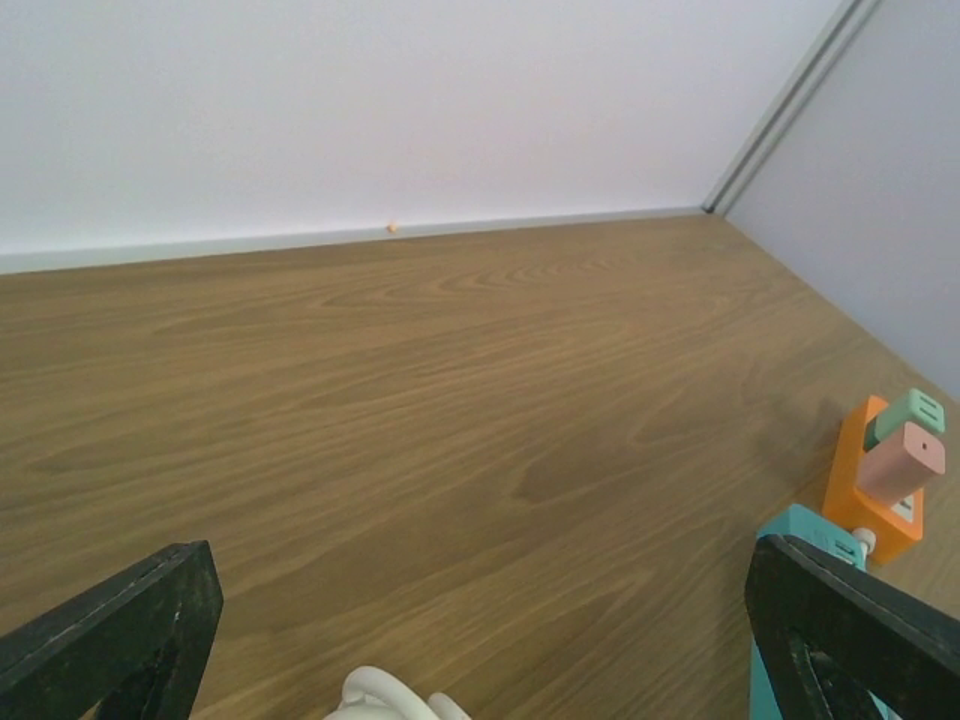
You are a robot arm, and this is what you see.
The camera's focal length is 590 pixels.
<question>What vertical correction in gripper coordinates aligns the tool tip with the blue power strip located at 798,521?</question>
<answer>down: 15.7 cm</answer>
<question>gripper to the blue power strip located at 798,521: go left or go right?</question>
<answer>right</answer>
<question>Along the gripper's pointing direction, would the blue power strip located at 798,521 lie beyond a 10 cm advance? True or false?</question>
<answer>true</answer>
